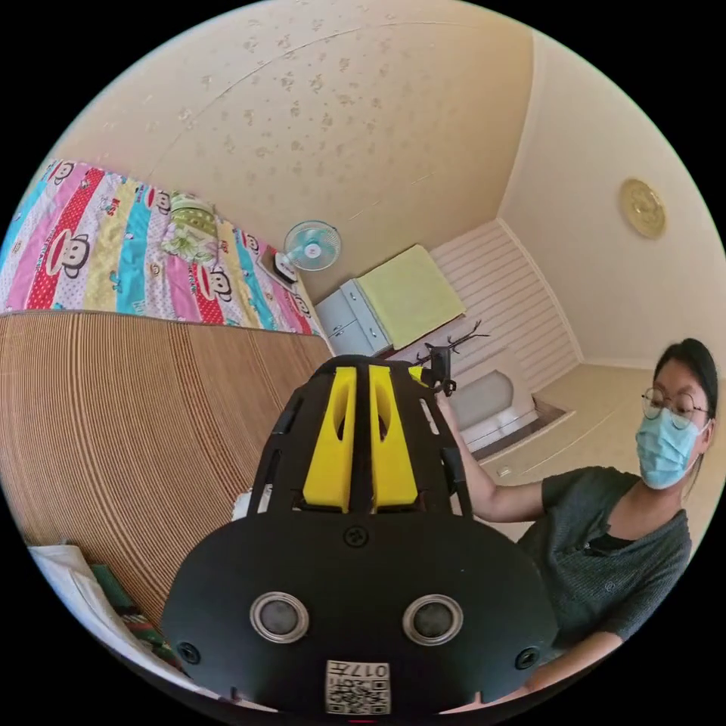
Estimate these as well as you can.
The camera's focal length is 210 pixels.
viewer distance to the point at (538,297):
81.6 inches
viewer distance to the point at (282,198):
39.0 inches
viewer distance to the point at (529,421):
85.7 inches
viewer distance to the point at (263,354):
31.9 inches
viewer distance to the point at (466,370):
91.2 inches
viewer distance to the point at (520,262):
82.3 inches
